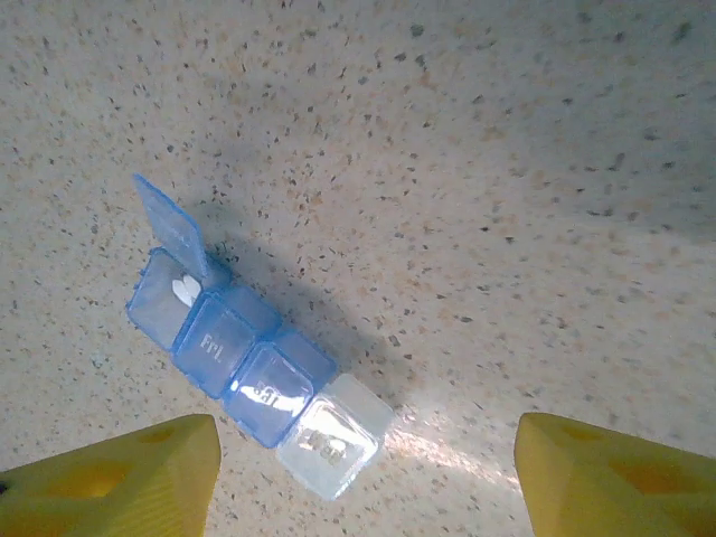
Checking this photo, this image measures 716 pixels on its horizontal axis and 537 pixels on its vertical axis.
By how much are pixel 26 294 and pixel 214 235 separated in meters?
0.137

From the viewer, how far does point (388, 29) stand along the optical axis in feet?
0.462

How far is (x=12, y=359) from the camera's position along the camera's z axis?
25.7 centimetres

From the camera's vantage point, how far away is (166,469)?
0.229 ft

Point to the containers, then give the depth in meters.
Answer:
[241, 365], 0.164 meters

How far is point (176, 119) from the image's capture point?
0.178 meters

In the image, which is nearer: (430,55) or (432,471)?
(430,55)

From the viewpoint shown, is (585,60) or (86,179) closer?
(585,60)

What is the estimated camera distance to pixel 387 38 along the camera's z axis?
14.1cm

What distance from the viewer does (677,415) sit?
0.134 meters

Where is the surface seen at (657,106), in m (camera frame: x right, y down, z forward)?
(0.082, -0.046, 0.120)

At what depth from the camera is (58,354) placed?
0.240 metres

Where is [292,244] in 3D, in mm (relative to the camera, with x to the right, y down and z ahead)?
(-26, -11, 171)

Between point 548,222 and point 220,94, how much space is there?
12.8cm

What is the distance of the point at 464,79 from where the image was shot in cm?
13.6

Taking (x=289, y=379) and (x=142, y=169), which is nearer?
(x=289, y=379)

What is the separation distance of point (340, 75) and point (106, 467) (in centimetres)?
13.2

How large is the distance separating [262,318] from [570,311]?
109mm
